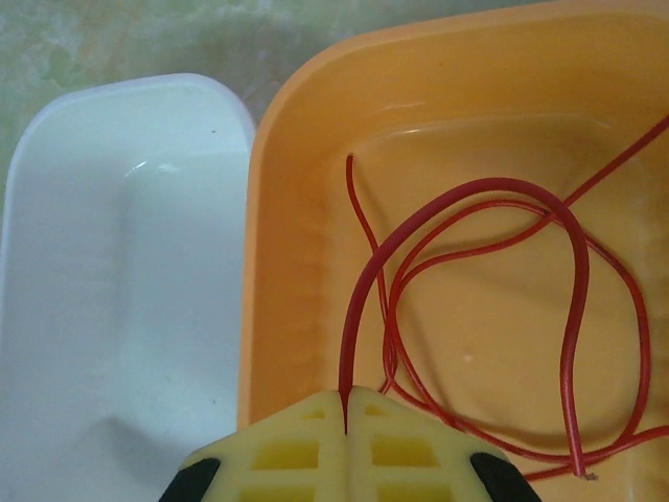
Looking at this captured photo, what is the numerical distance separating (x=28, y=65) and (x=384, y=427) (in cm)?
40.1

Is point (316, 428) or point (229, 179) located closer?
point (316, 428)

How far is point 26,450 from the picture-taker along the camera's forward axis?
0.743ft

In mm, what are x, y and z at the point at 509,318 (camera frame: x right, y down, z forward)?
(77, 30, 181)

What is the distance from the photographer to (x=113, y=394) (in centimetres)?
26.6

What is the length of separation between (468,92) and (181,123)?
150 mm

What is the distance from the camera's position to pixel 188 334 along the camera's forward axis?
24.8 centimetres

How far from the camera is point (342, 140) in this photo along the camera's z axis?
19.1cm

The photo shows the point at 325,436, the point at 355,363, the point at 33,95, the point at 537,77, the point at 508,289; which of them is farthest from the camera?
the point at 33,95

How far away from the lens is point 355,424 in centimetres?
7.4

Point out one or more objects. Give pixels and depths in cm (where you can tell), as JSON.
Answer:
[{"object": "orange bin", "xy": [274, 263], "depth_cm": 16.6}, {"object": "red-orange cable", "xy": [576, 303]}]

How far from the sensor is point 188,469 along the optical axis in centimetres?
6.1

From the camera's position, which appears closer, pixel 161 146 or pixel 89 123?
pixel 89 123

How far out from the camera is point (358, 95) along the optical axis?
168 mm

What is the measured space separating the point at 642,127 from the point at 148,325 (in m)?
0.276

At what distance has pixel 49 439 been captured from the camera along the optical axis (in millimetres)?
237

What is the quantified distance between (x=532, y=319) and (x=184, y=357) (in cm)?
19.6

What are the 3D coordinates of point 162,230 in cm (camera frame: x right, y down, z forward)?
(-11.1, -1.3, 25.8)
